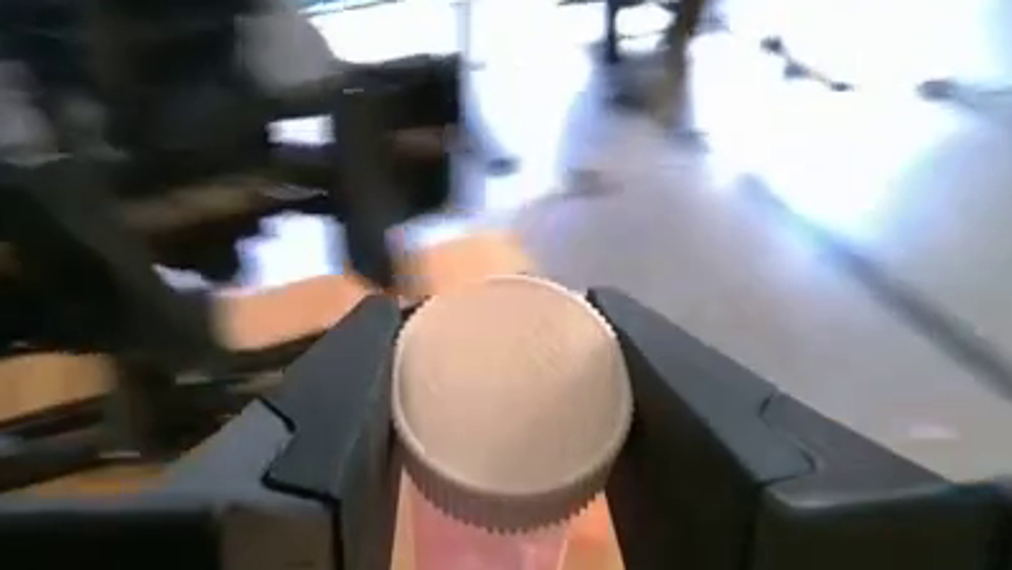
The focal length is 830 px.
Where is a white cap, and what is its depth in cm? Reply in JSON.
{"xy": [509, 365], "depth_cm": 8.7}
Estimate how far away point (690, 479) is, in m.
0.07
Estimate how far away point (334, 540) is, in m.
0.06
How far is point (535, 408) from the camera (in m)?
0.08
